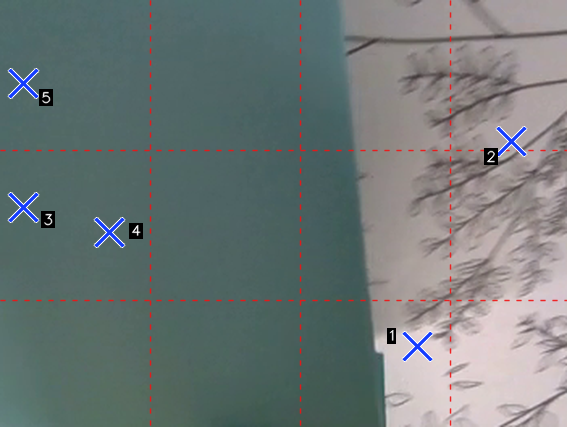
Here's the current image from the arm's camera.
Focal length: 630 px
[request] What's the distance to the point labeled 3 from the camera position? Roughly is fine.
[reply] The estimated depth of the point labeled 3 from the camera is 9 cm.
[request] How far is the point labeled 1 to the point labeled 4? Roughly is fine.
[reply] The distance from the point labeled 1 to the point labeled 4 is 6 cm.
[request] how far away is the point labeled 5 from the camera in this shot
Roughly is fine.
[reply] Looking through the camera, the point labeled 5 is about 9 cm away.
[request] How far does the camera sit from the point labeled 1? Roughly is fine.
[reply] The z-distance from the camera to the point labeled 1 is 11 cm.
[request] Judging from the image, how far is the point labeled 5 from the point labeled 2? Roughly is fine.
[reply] Taking depth into account, the point labeled 5 and the point labeled 2 are 8 cm apart.
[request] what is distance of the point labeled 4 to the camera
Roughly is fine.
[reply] The photo places the point labeled 4 at a depth of 10 cm.
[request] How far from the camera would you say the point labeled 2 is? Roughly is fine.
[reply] The depth of the point labeled 2 is 10 cm.
